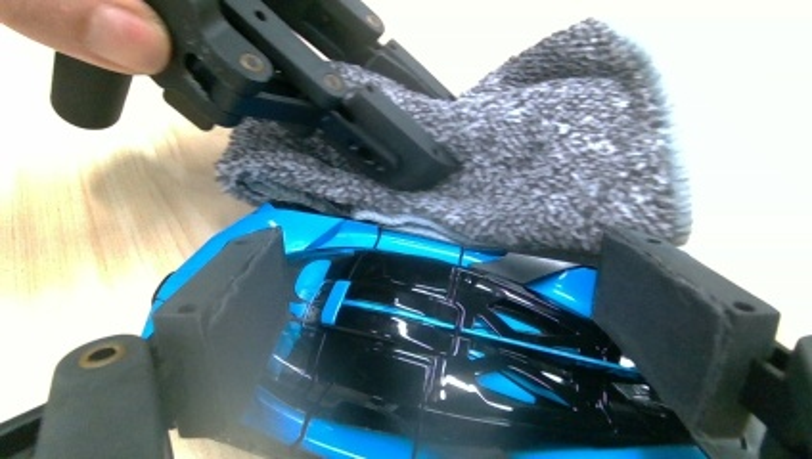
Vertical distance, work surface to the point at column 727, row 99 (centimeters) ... 0.0
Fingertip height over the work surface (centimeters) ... 2.7
